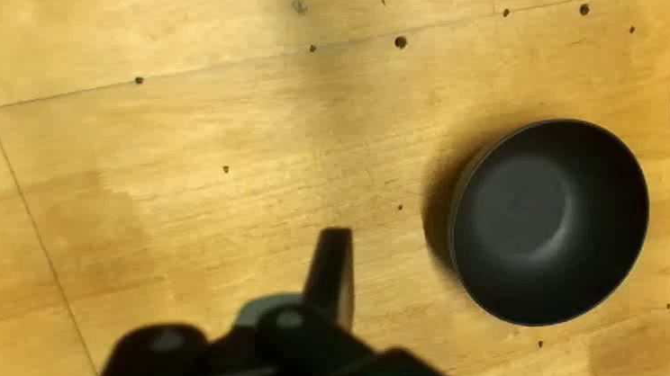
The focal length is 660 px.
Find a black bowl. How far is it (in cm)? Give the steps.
Position in the image: (551, 195)
Endpoints: (455, 268), (642, 175)
Size in the image = sqrt((642 - 455)**2 + (268 - 175)**2) = 209 px
Actual size ~ 16.6 cm
Depth = focal length * actual size / size in the image = 660 * 16.6 / 209 = 52.4 cm
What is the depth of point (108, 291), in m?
0.497
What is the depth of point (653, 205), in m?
0.594
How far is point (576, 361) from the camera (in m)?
0.608
